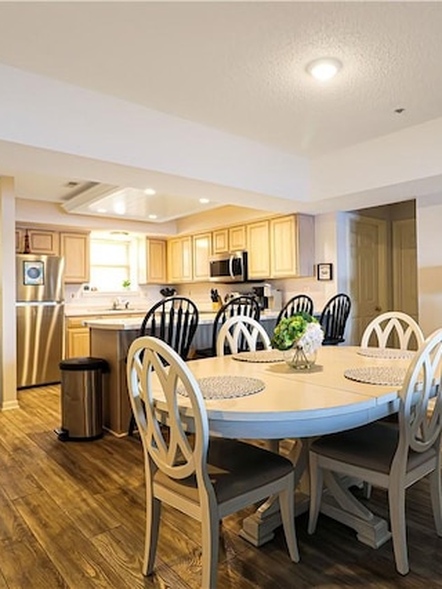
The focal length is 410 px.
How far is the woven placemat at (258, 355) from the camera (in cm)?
253.7
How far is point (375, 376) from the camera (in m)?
1.97
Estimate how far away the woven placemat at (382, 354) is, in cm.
263.2
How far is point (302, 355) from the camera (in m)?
2.17
